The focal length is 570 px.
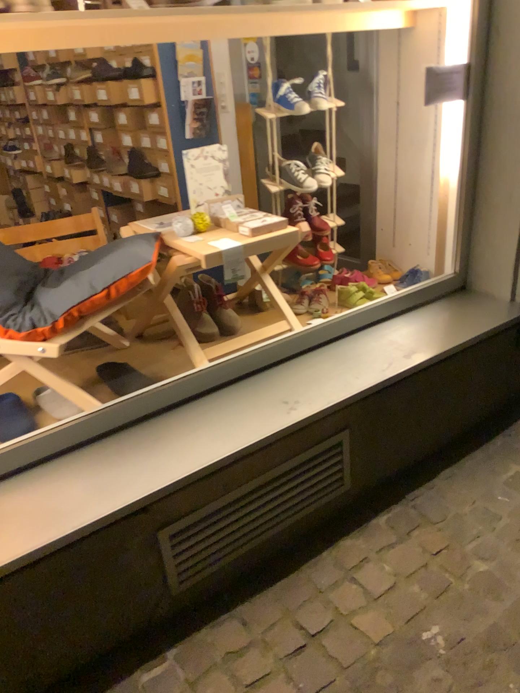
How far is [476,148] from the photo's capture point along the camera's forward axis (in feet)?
6.74

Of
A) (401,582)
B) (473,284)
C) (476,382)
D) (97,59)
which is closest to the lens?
(401,582)

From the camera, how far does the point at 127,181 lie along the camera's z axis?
3.47m

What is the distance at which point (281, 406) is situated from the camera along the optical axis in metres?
1.60

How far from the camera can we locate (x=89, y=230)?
8.58 feet

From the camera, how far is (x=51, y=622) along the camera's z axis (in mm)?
1312

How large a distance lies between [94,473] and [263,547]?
1.80 feet

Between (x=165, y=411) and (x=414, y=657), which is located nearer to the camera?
(x=414, y=657)

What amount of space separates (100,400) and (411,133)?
1.55 metres

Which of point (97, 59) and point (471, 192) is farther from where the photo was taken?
point (97, 59)

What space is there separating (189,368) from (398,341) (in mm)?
698

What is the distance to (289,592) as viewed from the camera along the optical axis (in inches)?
61.2

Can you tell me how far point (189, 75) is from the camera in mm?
2990

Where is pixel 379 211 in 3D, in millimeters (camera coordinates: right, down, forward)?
(517, -549, 2455)

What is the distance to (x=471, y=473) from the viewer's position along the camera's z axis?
1.91 m

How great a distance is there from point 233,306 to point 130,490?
1.07m

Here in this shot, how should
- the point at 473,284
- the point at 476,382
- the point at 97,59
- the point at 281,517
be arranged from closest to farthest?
the point at 281,517 < the point at 476,382 < the point at 473,284 < the point at 97,59

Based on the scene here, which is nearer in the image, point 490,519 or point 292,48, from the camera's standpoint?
point 490,519

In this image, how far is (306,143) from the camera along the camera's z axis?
287 cm

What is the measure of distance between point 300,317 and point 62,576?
3.93 feet

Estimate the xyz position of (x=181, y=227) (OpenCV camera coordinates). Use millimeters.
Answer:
(-244, -352, 1800)

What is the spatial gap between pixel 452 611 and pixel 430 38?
1868 millimetres

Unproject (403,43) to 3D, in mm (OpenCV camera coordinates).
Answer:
(537, -1098, 2121)
